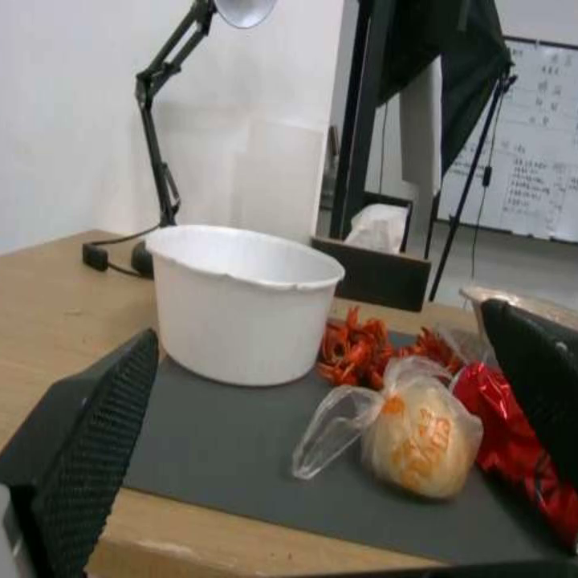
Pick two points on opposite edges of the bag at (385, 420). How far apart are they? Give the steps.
Physical size ≈ 12.4 cm
Edges: (316, 411), (482, 435)
Apparent size = sqrt((482 - 316)^2 + (435 - 411)^2) = 168 px
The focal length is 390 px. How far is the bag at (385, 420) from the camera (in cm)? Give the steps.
Depth = focal length * physical size / apparent size = 390 * 12.4 / 168 = 28.8 cm
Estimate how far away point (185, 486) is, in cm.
25.9
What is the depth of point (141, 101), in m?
0.744
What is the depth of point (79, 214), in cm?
86.3
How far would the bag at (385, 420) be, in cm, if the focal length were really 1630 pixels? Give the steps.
Depth = focal length * physical size / apparent size = 1630 * 12.4 / 168 = 120.3 cm
